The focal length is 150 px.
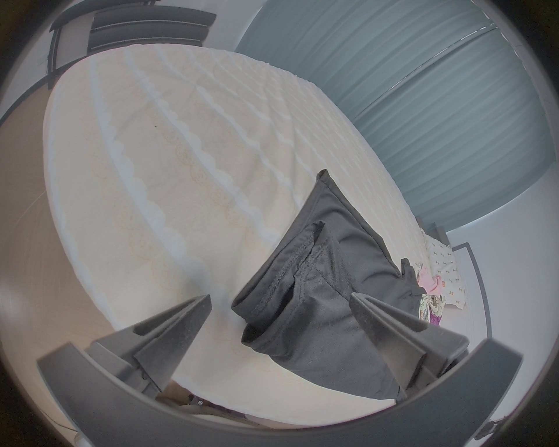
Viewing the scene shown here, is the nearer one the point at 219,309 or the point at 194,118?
the point at 219,309

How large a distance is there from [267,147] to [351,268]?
0.216m

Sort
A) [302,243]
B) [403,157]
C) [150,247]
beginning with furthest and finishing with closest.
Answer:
[403,157] > [302,243] > [150,247]

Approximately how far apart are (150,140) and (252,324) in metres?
0.198

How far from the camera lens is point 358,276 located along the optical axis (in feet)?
0.691

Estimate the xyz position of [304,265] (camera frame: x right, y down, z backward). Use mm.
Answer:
(28, 45, -159)

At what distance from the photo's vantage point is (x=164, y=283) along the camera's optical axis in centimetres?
8.8

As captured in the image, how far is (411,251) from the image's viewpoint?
0.551 m

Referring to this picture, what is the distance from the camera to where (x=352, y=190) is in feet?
1.112

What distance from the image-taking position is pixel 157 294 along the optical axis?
83mm

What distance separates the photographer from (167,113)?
5.26 inches

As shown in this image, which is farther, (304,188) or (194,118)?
(304,188)

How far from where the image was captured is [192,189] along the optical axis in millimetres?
127

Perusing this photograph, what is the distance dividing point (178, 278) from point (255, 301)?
63 mm

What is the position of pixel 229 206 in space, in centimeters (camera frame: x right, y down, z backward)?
(-4.8, -1.6, -14.2)

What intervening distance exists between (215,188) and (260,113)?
19.9 centimetres

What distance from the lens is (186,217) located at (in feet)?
0.376

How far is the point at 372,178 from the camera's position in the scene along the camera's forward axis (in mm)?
528

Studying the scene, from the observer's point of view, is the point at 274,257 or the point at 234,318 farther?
the point at 274,257

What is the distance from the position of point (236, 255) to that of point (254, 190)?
0.077 m

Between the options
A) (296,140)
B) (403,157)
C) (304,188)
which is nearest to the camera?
(304,188)

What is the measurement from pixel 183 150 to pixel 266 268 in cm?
14.8

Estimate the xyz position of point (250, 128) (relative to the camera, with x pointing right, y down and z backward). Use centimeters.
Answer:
(-4.3, -14.7, -20.9)
